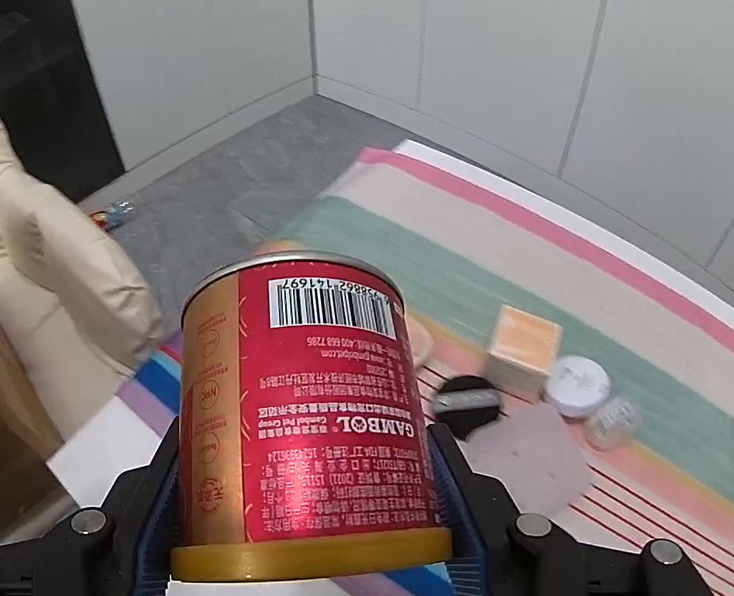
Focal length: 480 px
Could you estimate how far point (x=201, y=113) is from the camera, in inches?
50 in.
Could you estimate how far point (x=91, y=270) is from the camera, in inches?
14 in.
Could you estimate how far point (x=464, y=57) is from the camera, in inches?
45 in.
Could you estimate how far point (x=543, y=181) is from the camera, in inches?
49 in.
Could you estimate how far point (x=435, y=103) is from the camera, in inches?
52 in.
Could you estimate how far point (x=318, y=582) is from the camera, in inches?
11 in.
